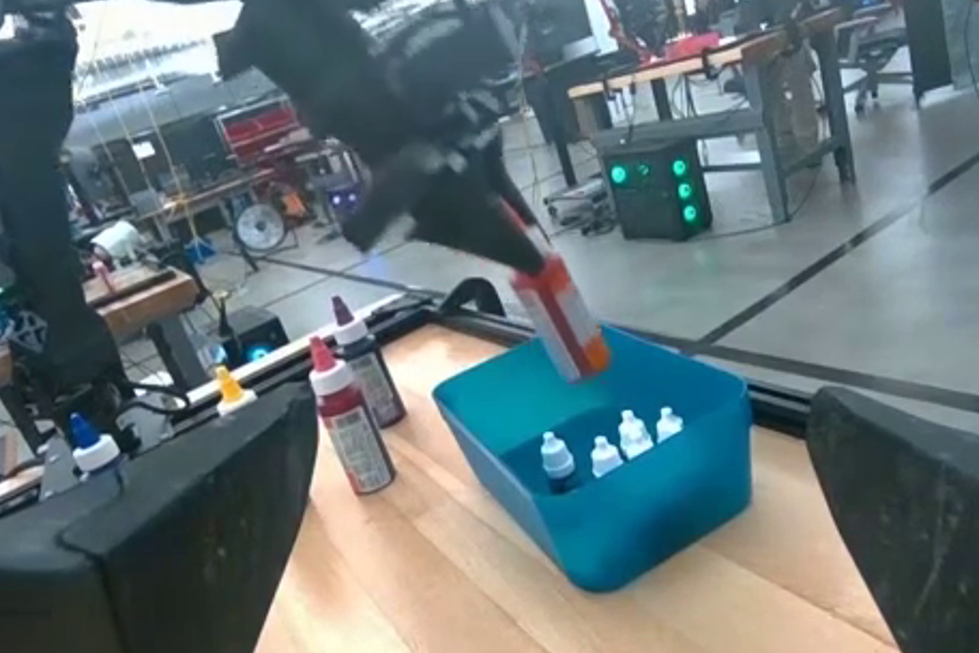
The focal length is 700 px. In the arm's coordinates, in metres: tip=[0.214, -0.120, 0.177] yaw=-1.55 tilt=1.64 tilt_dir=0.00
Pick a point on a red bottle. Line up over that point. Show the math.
Red bottle: at (561, 323)
Spot straight below the gripper: below the image
Gap right in the image ≈ 0.003 m
Gap up in the image ≈ 0.300 m
Image right, in the arm's axes = (cos(yaw), sin(yaw)) = (cos(-1.55), sin(-1.55)) = (0.021, -1.000)
Image up, in the arm's axes = (-sin(yaw), cos(yaw)) = (1.000, 0.021)
Move = gap right × image right + gap up × image up = 0.003 × (0.021, -1.000) + 0.300 × (1.000, 0.021) = (0.300, 0.003) m
New position = tip + move = (0.214, -0.120) + (0.300, 0.003) = (0.514, -0.117) m
Length of the move = √(0.300² + 0.003²) = 0.300 m
Lined up before the move (within 0.02 m)? 0.300 ≥ 0.02, so no
